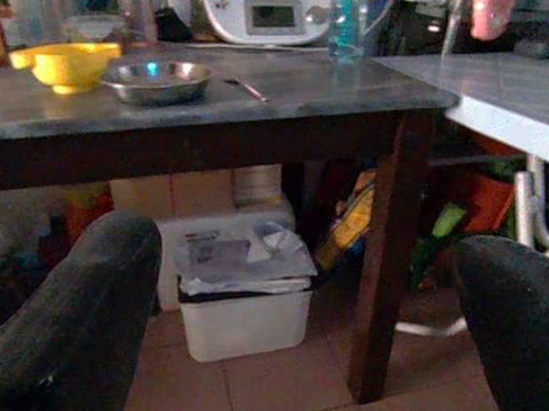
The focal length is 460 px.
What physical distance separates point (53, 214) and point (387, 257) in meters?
0.924

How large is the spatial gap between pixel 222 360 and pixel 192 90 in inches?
29.83

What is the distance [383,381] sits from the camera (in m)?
0.999

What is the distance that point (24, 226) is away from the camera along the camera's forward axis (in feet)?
3.898

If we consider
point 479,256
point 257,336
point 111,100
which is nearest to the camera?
point 479,256

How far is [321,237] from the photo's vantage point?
4.019 ft

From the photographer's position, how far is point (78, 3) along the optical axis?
1054mm

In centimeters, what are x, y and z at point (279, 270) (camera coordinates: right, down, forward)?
(1.0, 14.8, 103.7)

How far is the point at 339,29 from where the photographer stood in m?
0.833

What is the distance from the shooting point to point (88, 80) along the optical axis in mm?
639

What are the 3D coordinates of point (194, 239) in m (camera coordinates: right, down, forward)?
(-0.200, 0.083, 1.137)

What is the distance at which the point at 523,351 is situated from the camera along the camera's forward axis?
7.4 cm

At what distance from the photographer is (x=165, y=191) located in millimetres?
1131

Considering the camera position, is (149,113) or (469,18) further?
(469,18)

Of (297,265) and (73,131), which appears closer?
(73,131)

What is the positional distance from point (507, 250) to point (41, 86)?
0.738 meters

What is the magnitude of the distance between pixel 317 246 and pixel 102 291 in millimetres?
1171

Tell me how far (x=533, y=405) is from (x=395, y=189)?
692 mm

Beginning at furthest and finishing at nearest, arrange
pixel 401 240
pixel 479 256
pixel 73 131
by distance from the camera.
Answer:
pixel 401 240, pixel 73 131, pixel 479 256

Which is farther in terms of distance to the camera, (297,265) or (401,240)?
(297,265)

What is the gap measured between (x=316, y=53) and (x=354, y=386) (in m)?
0.730

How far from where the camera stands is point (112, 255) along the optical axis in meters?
0.080

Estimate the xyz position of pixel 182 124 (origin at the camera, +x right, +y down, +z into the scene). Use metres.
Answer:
(-0.116, -0.102, 0.572)
